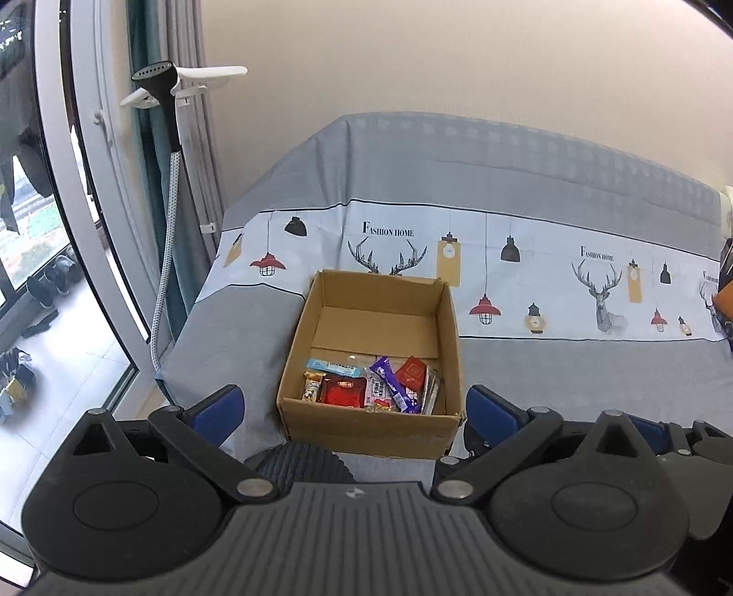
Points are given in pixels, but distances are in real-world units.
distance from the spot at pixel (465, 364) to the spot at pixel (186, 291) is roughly 90.8 centimetres
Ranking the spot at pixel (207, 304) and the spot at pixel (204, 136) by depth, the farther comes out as the spot at pixel (204, 136).
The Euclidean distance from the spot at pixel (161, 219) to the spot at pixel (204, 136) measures 31.9 centimetres.
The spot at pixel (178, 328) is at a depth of 113.9 centimetres.
